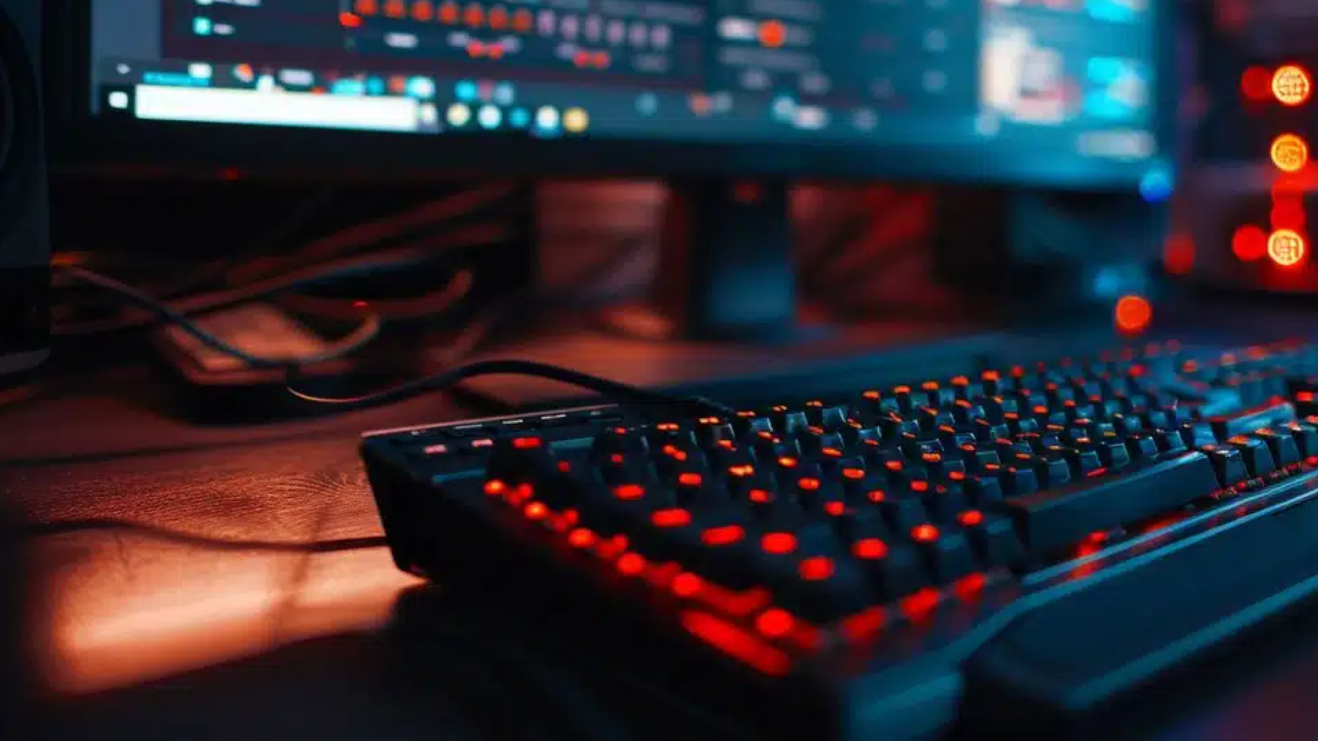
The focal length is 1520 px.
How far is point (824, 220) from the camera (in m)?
1.200
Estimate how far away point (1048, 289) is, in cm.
108.2
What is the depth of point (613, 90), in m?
0.790
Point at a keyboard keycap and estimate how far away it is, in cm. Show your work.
Position in the image: (1110, 501)
Endpoints: (1019, 527), (1238, 458)
Span in the image = sqrt((1238 - 1019)^2 + (527 - 458)^2) = 230 px
Real span ≈ 7.3 cm
Depth = focal length * real span / span in the image = 1520 * 7.3 / 230 = 48.2 cm
